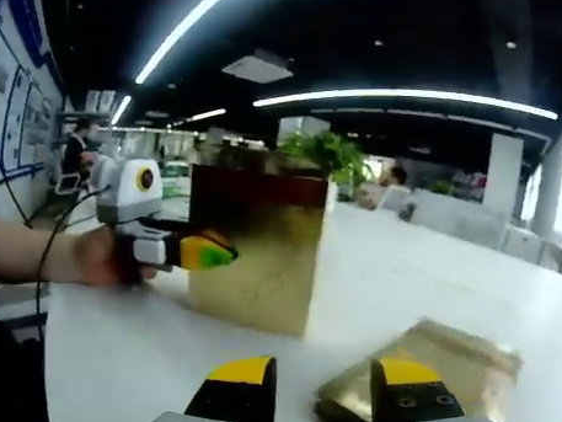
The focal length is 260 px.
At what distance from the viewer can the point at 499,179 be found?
365.7cm

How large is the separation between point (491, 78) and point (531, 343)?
12.724ft

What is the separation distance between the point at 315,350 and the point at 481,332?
234mm

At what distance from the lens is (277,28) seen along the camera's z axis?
2886 mm

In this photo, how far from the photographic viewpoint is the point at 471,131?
405.5 centimetres

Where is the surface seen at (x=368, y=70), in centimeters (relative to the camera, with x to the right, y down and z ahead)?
(126.5, -224.6, 352.4)

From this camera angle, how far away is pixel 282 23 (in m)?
2.755

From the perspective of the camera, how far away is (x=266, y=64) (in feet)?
11.860

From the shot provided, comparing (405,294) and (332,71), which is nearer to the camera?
(405,294)

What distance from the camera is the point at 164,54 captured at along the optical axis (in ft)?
10.794

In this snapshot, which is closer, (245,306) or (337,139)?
(245,306)

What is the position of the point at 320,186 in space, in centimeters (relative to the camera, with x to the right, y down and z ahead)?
(3.0, -1.9, 20.1)

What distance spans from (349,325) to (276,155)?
199 millimetres

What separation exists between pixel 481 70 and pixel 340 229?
351.0 centimetres

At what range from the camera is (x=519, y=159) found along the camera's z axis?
3.396m

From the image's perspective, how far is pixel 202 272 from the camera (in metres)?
0.244

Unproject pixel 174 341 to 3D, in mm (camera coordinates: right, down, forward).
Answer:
(-102, 113, 202)

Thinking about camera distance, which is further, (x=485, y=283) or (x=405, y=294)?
(x=485, y=283)

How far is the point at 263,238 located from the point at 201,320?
0.378ft

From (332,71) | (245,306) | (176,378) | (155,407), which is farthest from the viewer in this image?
(332,71)

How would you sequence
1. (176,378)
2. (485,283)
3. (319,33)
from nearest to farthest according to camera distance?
(176,378) → (485,283) → (319,33)

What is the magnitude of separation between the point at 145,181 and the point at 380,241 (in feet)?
1.940

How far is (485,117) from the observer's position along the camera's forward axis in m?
3.530
